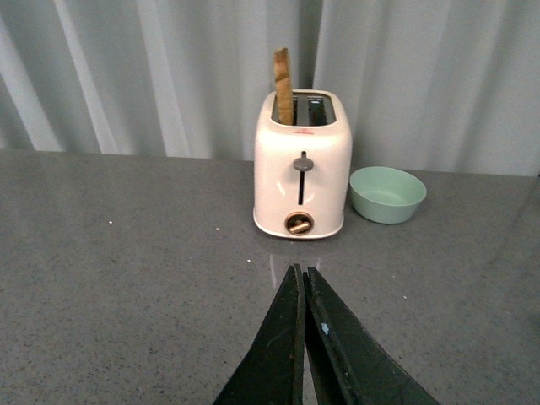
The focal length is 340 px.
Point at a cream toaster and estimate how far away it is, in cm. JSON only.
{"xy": [302, 158], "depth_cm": 40.0}
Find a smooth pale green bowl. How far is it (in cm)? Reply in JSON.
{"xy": [386, 194], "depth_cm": 59.9}
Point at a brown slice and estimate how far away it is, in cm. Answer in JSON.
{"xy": [282, 65], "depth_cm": 44.7}
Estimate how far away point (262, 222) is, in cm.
48.6
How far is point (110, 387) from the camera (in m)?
0.316
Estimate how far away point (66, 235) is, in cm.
50.7
